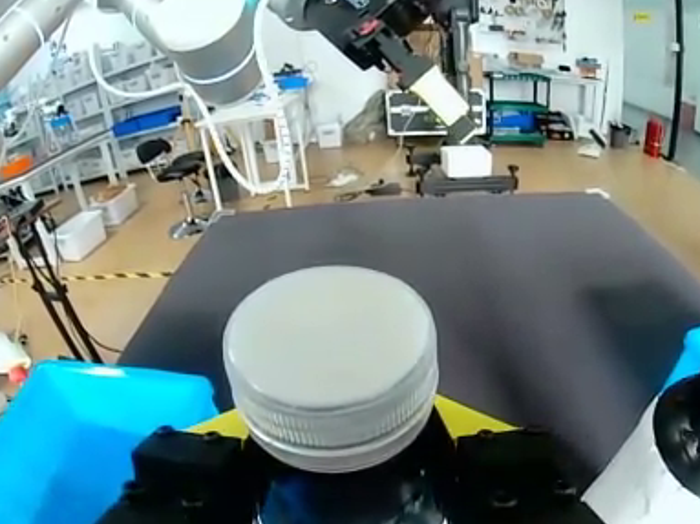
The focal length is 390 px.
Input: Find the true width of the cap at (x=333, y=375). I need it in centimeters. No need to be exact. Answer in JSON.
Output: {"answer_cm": 4}
